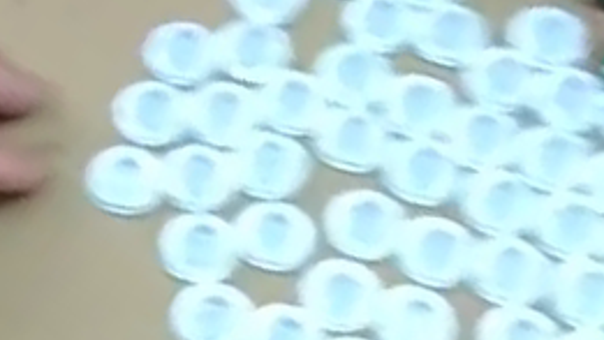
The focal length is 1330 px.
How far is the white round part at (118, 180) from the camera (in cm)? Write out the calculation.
Opposite edges: (83, 180), (161, 180)
Real span ≈ 2.5 cm
Span in the image = 161 − 83 = 78 px
Distance from the camera = focal length × real span ÷ span in the image = 1330 × 2.5 ÷ 78 = 42.6 cm
